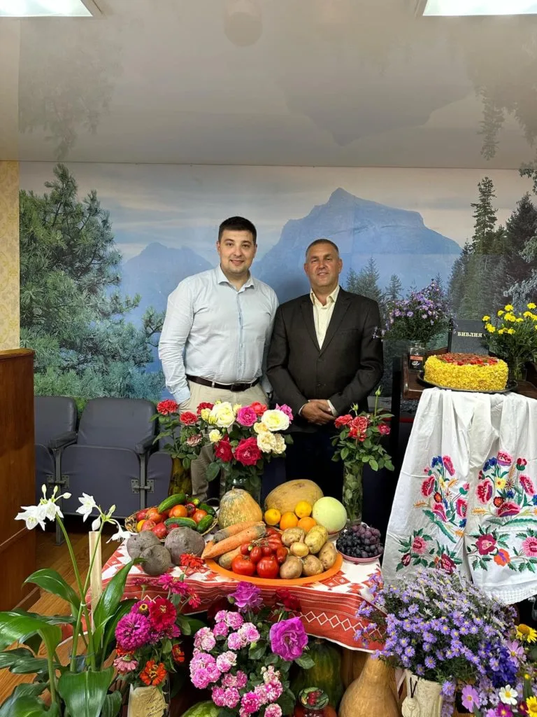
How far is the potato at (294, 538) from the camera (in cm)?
179.0
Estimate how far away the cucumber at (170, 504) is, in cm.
205.3
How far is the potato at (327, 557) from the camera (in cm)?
178.6
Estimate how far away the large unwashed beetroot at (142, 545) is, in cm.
171.5
